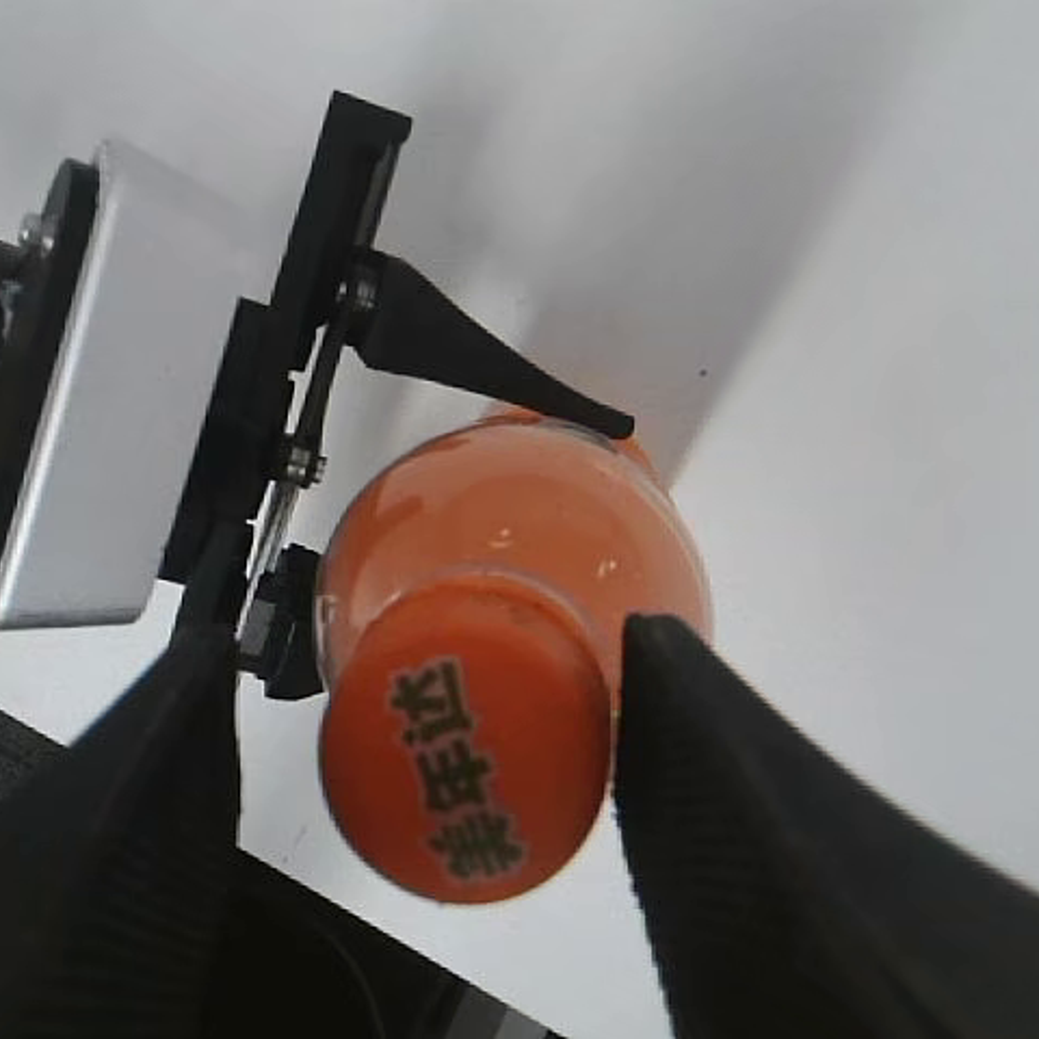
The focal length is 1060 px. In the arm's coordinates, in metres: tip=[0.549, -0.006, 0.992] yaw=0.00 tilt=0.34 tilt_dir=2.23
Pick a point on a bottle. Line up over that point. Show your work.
Bottle: at (485, 572)
Where the gripper would land: (429, 702)
Gap right in the picture ≈ 0.006 m
Gap up in the picture ≈ 0.014 m
Picture right, in the arm's axes = (cos(yaw), sin(yaw)) = (cos(0.00), sin(0.00)) = (1.000, 0.000)
Picture up, in the arm's axes = (-sin(yaw), cos(yaw)) = (0.000, 1.000)
Move = gap right · picture right + gap up · picture up = 0.006 · (1.000, 0.000) + 0.014 · (0.000, 1.000) = (0.006, 0.014) m
Goal = tip + move = (0.549, -0.006) + (0.006, 0.014) = (0.555, 0.008) m
Distance to move = √(0.006² + 0.014²) = 0.015 m
Lined up to begin with (within 0.02 m)? 0.015 < 0.02, so yes
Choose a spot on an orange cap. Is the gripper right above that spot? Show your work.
Orange cap: at (466, 741)
Where the gripper would land: (429, 702)
Gap right in the picture ≈ 0.006 m
Gap up in the picture ≈ 0.001 m
Picture right, in the arm's axes = (cos(yaw), sin(yaw)) = (cos(0.00), sin(0.00)) = (1.000, 0.000)
Picture up, in the arm's axes = (-sin(yaw), cos(yaw)) = (0.000, 1.000)
Move = gap right · picture right + gap up · picture up = 0.006 · (1.000, 0.000) + 0.001 · (0.000, 1.000) = (0.006, 0.001) m
Goal = tip + move = (0.549, -0.006) + (0.006, 0.001) = (0.555, -0.005) m
Distance to move = √(0.006² + 0.001²) = 0.006 m
Lined up (within 0.02 m)? 0.006 < 0.02, so yes
